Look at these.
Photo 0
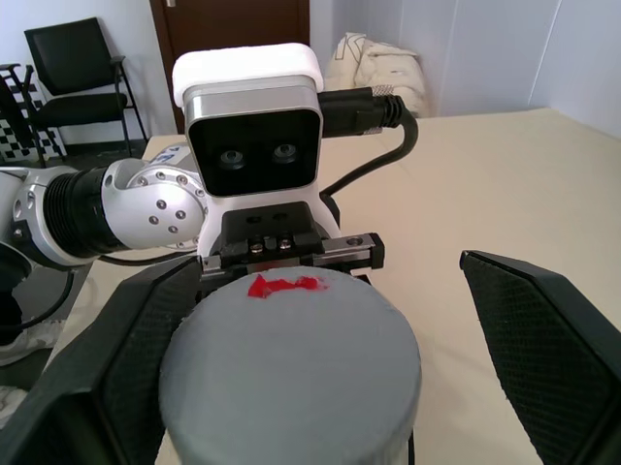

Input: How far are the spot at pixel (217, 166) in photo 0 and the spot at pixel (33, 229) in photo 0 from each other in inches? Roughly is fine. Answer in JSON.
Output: {"result_in": 7}
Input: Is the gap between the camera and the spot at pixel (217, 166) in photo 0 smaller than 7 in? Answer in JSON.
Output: {"result": true}
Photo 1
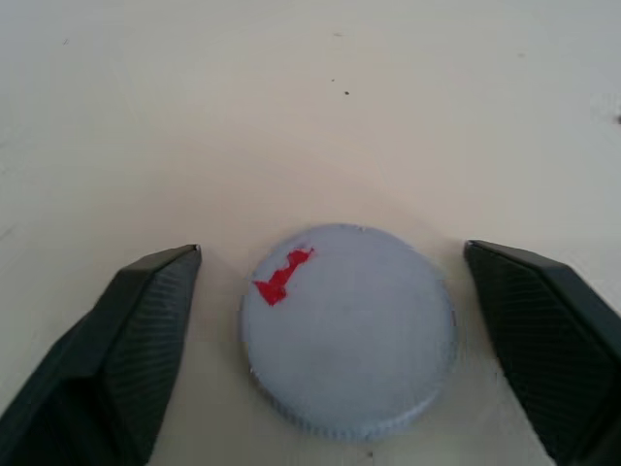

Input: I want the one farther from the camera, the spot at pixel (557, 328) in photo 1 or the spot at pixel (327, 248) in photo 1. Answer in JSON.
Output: {"result": "spot at pixel (327, 248) in photo 1"}
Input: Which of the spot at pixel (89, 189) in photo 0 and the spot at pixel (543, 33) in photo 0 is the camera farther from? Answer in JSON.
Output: {"result": "spot at pixel (543, 33) in photo 0"}
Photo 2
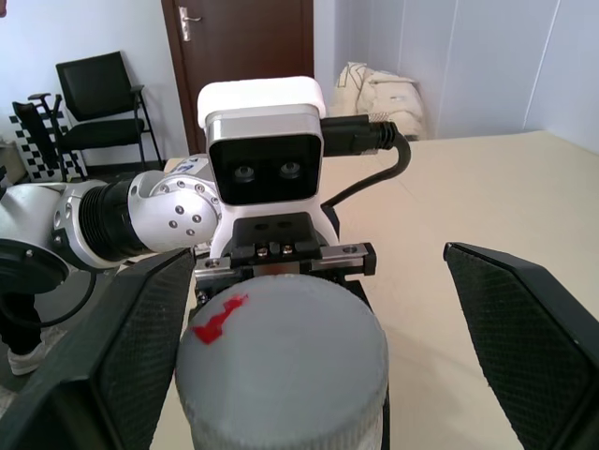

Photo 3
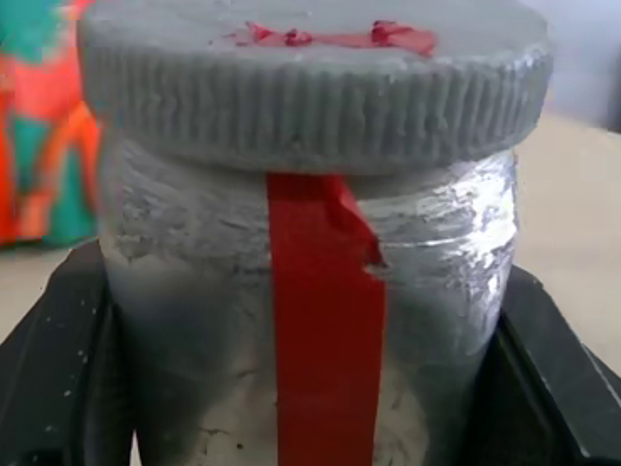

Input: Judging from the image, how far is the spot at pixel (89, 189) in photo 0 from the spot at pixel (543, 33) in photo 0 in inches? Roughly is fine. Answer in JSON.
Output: {"result_in": 35}
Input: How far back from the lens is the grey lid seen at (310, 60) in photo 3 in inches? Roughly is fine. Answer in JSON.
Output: {"result_in": 2}
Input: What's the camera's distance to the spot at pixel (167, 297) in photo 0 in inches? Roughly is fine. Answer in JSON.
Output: {"result_in": 3}
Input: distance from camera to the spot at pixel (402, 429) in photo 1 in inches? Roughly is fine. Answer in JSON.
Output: {"result_in": 3}
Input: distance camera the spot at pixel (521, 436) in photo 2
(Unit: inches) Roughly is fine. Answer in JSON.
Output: {"result_in": 3}
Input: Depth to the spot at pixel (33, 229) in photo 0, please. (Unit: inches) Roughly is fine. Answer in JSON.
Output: {"result_in": 9}
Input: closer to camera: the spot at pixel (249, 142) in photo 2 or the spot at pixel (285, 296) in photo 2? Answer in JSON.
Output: {"result": "spot at pixel (285, 296) in photo 2"}
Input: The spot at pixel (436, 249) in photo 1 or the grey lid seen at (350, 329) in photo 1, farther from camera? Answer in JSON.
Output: {"result": "spot at pixel (436, 249) in photo 1"}
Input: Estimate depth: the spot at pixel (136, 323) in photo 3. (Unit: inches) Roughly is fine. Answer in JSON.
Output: {"result_in": 3}
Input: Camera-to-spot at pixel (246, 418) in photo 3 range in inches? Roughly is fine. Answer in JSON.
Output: {"result_in": 3}
